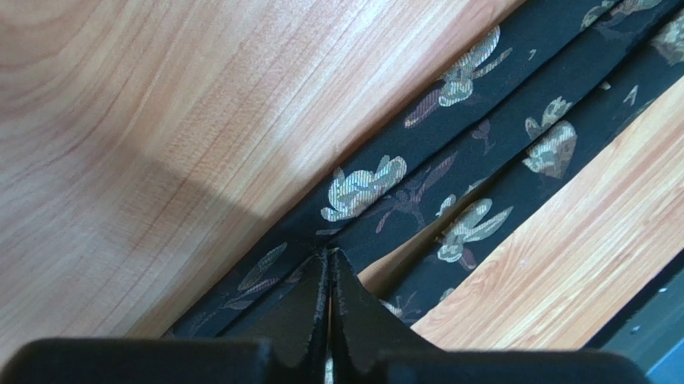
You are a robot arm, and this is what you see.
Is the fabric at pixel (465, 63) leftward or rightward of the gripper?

right

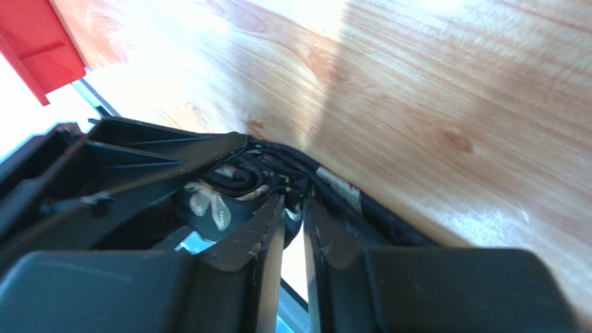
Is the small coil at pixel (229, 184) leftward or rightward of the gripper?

left

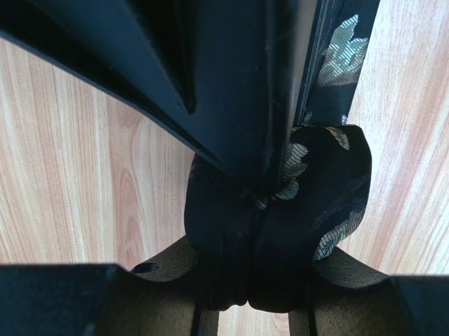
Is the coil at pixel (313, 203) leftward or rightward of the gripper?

right

